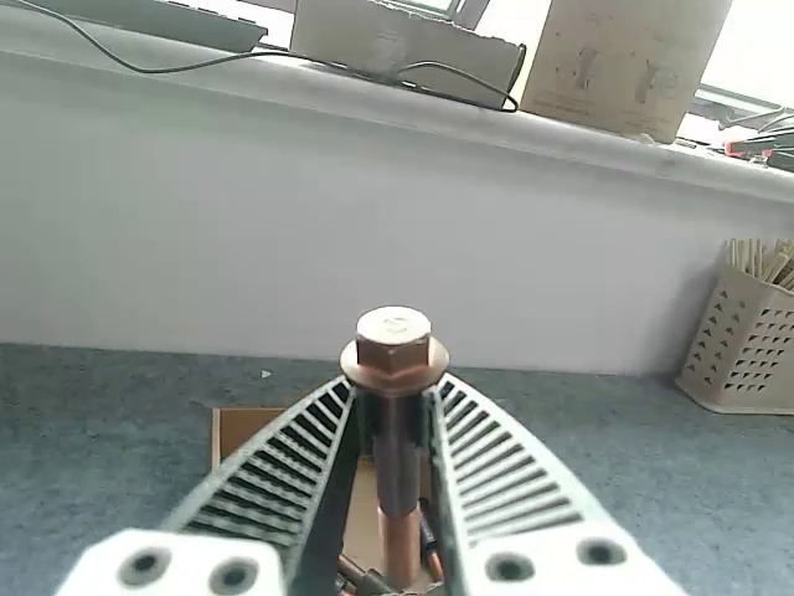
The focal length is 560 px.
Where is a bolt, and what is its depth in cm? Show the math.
Pixel: (392, 334)
Endpoints: (356, 341), (428, 341)
Size in the image = 428 − 356 = 72 px
Physical size ≈ 1.6 cm
Depth = focal length × physical size / size in the image = 560 × 1.6 / 72 = 12.4 cm
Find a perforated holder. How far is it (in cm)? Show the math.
Pixel: (737, 371)
Endpoints: (728, 412), (778, 288)
Size in the image = √((778 − 728)² + (412 − 288)²) = 134 px
Physical size ≈ 15.9 cm
Depth = focal length × physical size / size in the image = 560 × 15.9 / 134 = 66.4 cm
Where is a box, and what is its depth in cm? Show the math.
Pixel: (618, 65)
Endpoints: (541, 36), (703, 73)
Size in the image = √((703 − 541)² + (73 − 36)²) = 166 px
Physical size ≈ 17.7 cm
Depth = focal length × physical size / size in the image = 560 × 17.7 / 166 = 59.7 cm
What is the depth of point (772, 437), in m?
0.63
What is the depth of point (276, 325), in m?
0.54
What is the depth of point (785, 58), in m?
1.28
